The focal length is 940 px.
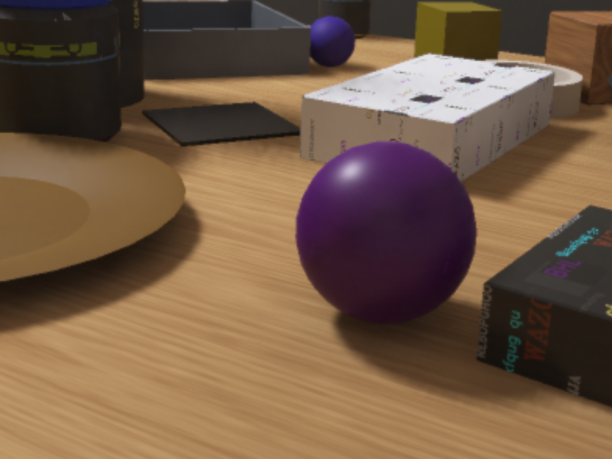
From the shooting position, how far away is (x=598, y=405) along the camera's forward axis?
30.2 cm

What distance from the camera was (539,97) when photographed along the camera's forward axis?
23.63 inches

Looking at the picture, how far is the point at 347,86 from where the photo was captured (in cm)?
55.3

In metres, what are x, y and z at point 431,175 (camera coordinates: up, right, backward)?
(0.019, 0.044, -0.323)

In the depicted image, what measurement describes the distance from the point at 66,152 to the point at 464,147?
0.697 feet

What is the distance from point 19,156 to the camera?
0.49 metres

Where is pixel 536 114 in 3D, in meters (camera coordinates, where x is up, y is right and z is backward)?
(0.075, 0.150, -0.602)

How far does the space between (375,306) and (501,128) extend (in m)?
0.26

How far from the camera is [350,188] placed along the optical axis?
320 mm

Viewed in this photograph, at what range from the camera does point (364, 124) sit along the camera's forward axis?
20.16 inches

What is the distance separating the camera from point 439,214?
317 mm

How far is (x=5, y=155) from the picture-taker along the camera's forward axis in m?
0.50
